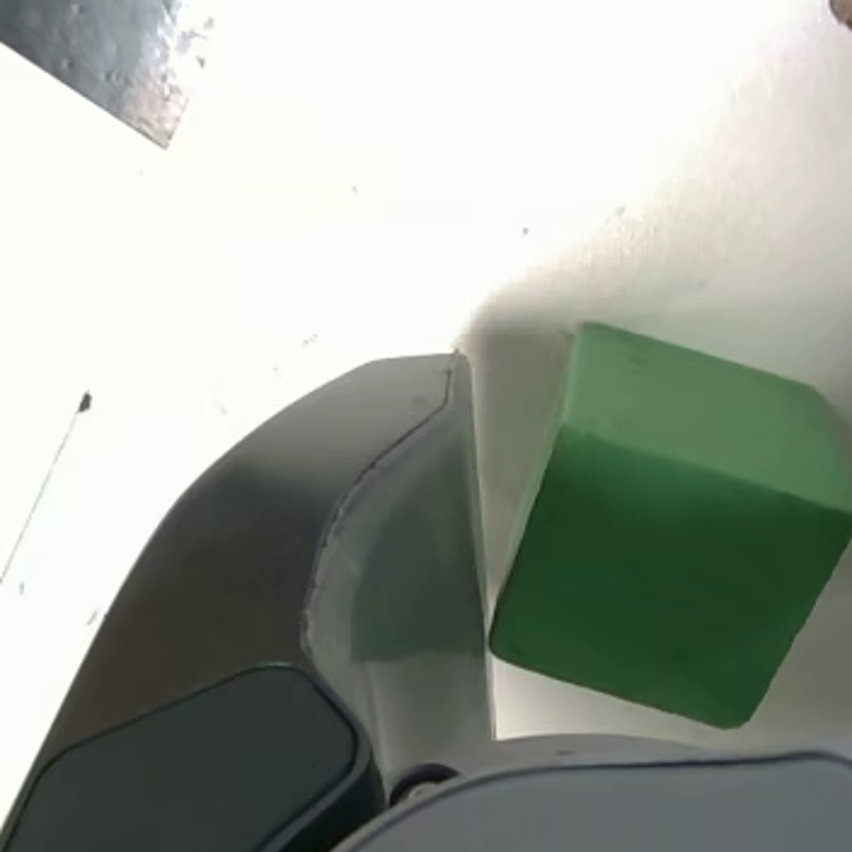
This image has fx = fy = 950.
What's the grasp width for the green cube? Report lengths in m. 0.039 m
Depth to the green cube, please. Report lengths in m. 0.120 m
